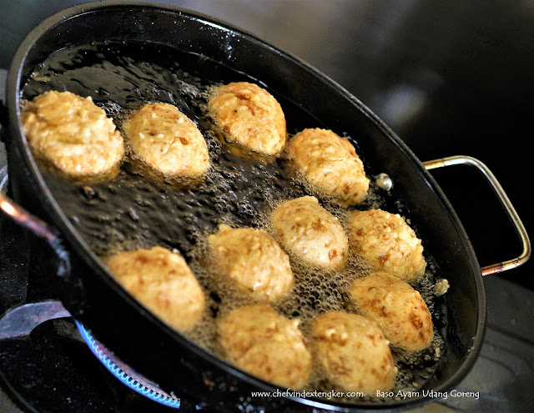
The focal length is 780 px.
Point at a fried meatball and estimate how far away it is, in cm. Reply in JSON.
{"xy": [72, 133], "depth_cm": 36.2}
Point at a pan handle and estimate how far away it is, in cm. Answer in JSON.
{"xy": [502, 200], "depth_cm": 45.5}
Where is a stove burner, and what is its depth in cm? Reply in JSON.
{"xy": [127, 372], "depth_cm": 37.2}
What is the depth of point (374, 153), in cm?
47.9
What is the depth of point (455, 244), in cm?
43.6
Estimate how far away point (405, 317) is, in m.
0.39
